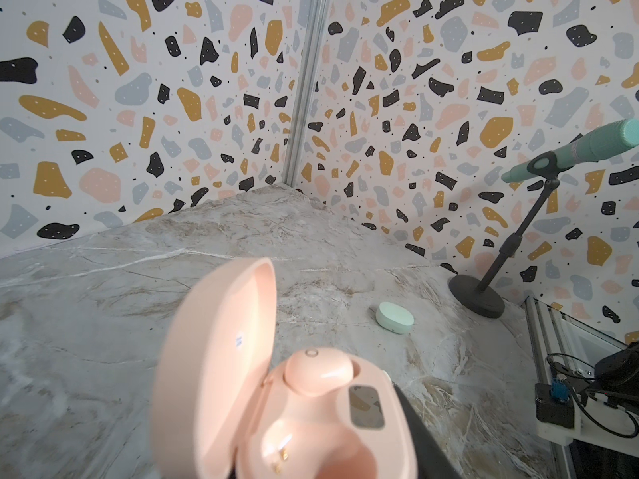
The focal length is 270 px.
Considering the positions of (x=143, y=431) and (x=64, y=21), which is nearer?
(x=143, y=431)

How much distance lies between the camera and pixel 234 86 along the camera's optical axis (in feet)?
1.94

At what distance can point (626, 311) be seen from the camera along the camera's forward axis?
558 mm

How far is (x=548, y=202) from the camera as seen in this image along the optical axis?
578 millimetres

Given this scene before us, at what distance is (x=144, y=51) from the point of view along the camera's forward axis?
1.417 feet

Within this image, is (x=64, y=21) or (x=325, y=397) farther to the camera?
(x=64, y=21)

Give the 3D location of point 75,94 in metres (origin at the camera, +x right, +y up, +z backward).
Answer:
(-0.334, 0.186, -0.385)

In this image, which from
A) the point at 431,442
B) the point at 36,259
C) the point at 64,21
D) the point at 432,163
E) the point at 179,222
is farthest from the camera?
the point at 432,163

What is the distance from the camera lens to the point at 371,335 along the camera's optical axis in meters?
0.41

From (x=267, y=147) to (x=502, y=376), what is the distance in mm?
707

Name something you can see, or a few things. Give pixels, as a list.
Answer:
- pink charging case [238, 398]

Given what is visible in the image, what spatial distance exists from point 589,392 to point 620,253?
1.474ft

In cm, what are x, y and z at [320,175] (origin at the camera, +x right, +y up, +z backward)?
(0.4, 18.3, -84.2)

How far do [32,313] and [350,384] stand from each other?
0.41 metres

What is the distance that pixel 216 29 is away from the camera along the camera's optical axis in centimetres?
50.8

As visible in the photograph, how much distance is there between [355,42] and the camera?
2.234 ft

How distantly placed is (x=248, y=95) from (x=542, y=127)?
0.63m

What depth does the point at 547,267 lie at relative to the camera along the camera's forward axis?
60.9cm
